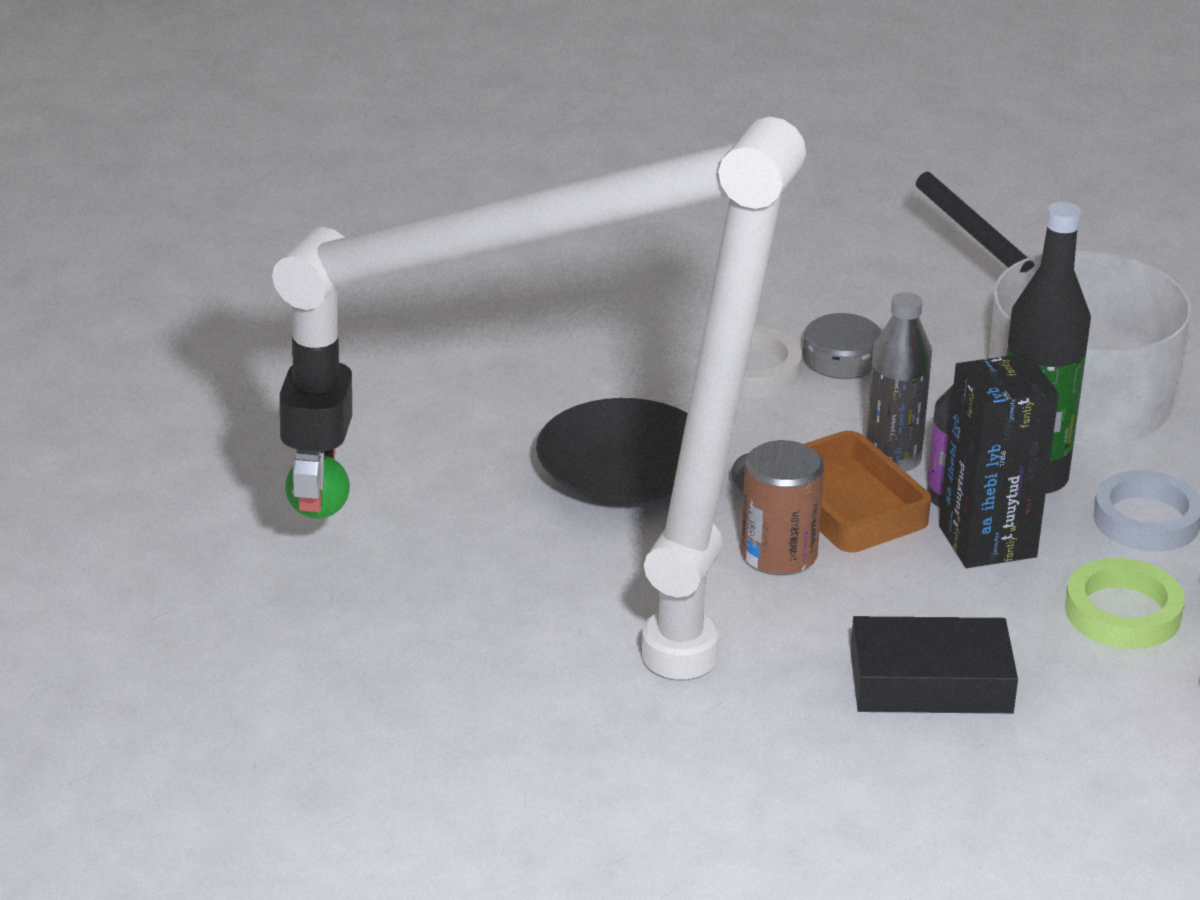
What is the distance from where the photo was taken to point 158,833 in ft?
7.045

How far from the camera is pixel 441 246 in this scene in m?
2.181

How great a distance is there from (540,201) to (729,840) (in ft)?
1.811

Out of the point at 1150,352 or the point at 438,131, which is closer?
the point at 1150,352

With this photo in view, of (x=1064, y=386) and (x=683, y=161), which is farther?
(x=1064, y=386)

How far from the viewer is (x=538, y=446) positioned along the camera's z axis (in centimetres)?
256.5

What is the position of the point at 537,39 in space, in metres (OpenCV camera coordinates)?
(-0.082, -0.541, 3.407)

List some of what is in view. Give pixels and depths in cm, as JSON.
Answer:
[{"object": "can", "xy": [781, 507], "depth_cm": 239.9}, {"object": "bowl", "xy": [614, 449], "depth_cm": 261.3}]

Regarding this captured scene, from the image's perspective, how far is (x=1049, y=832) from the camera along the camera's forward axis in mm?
2159

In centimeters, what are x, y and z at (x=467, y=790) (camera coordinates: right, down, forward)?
(-11.3, 28.9, 219.5)

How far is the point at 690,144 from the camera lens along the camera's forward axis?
3167 millimetres

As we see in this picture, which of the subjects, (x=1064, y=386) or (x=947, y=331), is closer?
(x=1064, y=386)

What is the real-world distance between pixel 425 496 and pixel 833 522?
0.403 metres

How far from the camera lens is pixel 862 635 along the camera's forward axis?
2309 millimetres

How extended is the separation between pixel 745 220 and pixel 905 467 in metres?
0.611

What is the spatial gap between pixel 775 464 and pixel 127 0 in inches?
58.53

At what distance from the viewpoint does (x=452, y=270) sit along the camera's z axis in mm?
2911

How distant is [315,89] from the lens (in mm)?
3280
